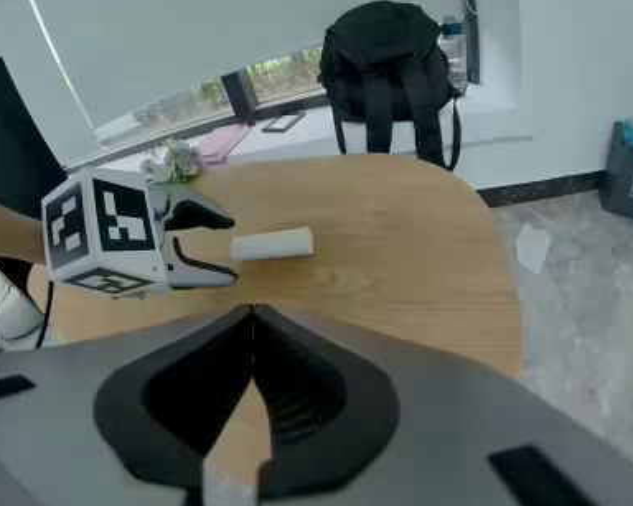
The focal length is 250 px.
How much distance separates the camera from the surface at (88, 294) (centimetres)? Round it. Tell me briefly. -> 33 cm.
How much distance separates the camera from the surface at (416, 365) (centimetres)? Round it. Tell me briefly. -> 8 cm.
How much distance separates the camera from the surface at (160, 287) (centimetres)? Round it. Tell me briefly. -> 17 cm.
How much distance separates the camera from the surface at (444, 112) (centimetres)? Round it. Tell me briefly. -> 62 cm.
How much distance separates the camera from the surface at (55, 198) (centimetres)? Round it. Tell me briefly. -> 11 cm.
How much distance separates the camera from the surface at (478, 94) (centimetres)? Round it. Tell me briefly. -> 66 cm.
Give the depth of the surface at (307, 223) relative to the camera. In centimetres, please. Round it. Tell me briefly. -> Looks like 37 cm.
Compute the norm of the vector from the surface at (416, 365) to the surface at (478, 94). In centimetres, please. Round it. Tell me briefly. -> ~93 cm
